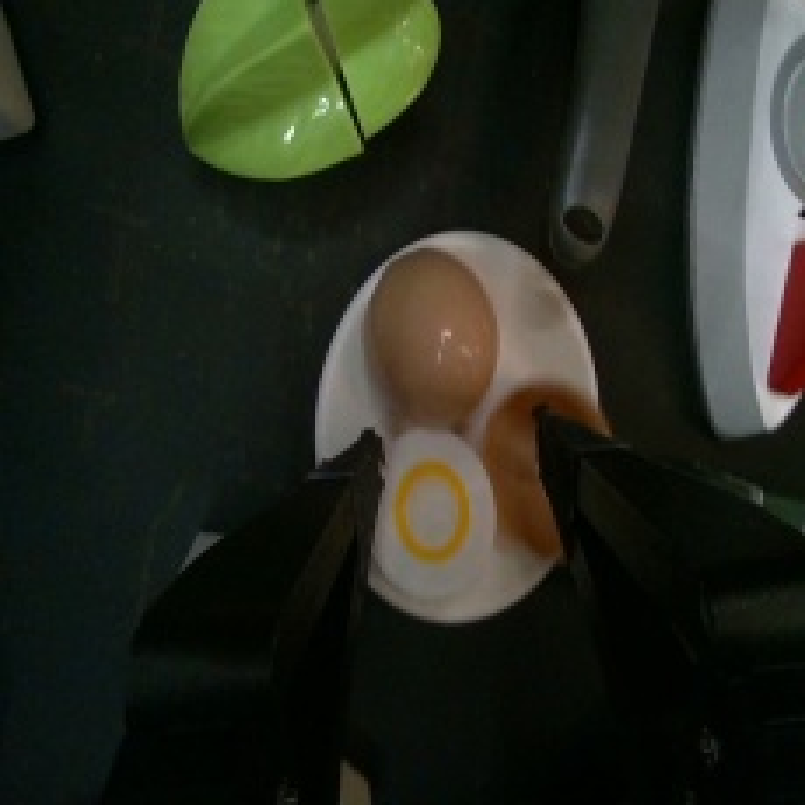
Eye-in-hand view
Measured in 3D, the distance from the small white dish at (358, 404) to the green cut fruit at (316, 47) is 8 cm.
The camera sees the grey handle at a depth of 16 cm.
Measured across, the brown egg comes to 4 cm.
